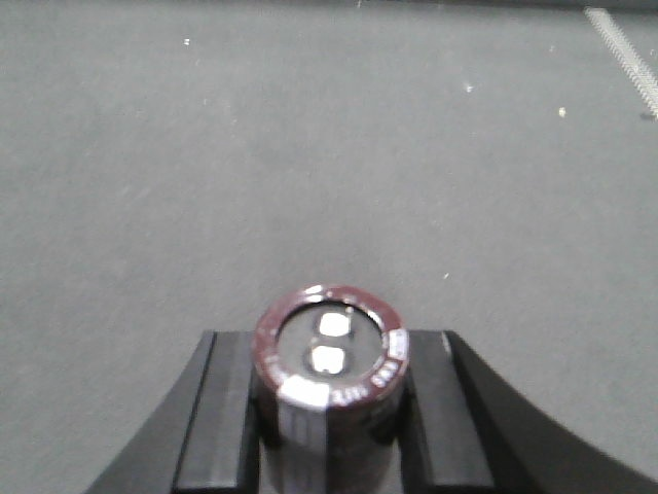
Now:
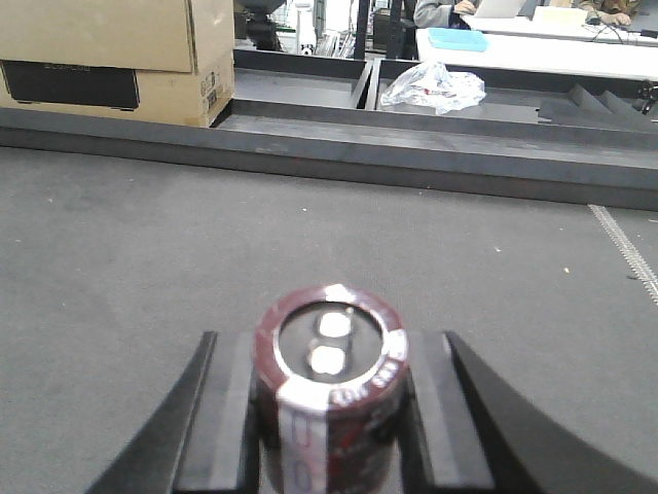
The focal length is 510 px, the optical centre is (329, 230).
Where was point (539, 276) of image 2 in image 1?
[525, 124]
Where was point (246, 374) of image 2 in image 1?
moved
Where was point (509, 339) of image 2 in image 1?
[488, 230]
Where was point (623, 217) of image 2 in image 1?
[631, 25]
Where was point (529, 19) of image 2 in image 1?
out of view
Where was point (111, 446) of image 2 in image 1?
out of view
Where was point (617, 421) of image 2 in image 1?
[640, 346]
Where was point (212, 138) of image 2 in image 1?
out of view
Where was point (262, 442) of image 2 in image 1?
on the gripper
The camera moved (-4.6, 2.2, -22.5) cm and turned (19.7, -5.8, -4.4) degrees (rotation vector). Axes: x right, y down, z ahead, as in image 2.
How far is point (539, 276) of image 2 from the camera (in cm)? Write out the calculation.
Same point in image 1: (525, 124)
Lens distortion: small
With the camera's turn undone = (525, 124) rotated by (-19.7, 5.8, 4.4) degrees = (587, 319)
Shift in x = 587 - 539 = 48 px
Pixels from centre = 587 - 329 = 258 px
Depth = (focal length * move right - pixels from centre * move ahead) / shift = (510 * (-4.6) - 258 * (-22.5)) / 48 = (-2346 - (-5805)) / 48 = 3459 / 48 = 72.1 cm
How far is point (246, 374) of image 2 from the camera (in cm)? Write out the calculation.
Same point in image 1: it moved, so can't triangulate
Depth: about 9.5 cm
